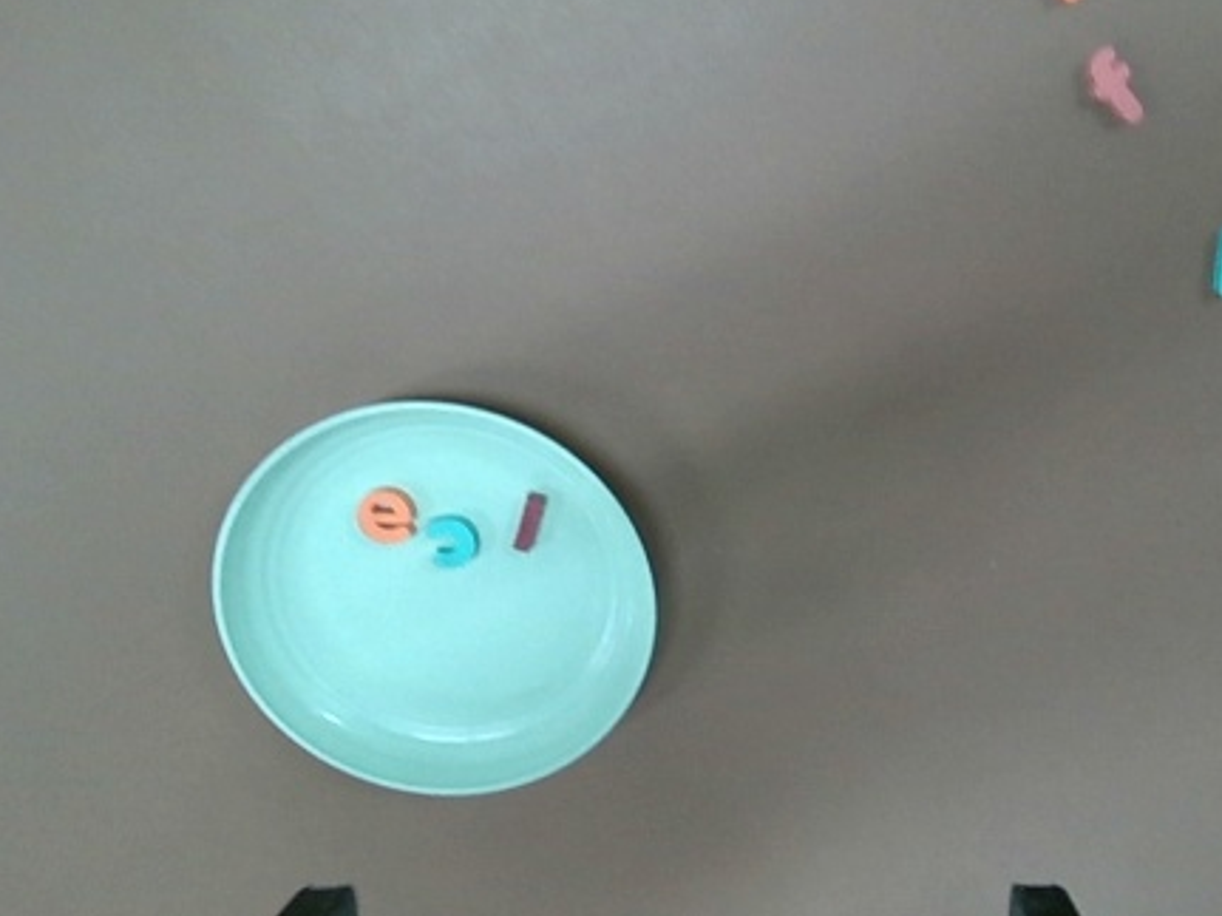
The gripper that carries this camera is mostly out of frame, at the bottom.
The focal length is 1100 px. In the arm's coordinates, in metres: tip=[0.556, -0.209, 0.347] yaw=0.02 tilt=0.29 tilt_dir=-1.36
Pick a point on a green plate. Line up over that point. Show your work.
Green plate: at (438, 656)
Where the gripper would land: (687, 351)
Error right in the picture ≈ -0.125 m
Error up in the picture ≈ -0.143 m
Picture right, in the arm's axes = (cos(yaw), sin(yaw)) = (cos(0.02), sin(0.02)) = (1.000, 0.020)
Picture up, in the arm's axes = (-sin(yaw), cos(yaw)) = (-0.020, 1.000)
Move = error right × picture right + error up × picture up = -0.125 × (1.000, 0.020) + (-0.143) × (-0.020, 1.000) = (-0.122, -0.145) m
Target = tip + move = (0.556, -0.209) + (-0.122, -0.145) = (0.434, -0.354) m
Distance to move = √((-0.122)² + (-0.145)²) = 0.189 m
Lined up before the move (within 0.02 m)? 0.189 ≥ 0.02, so no
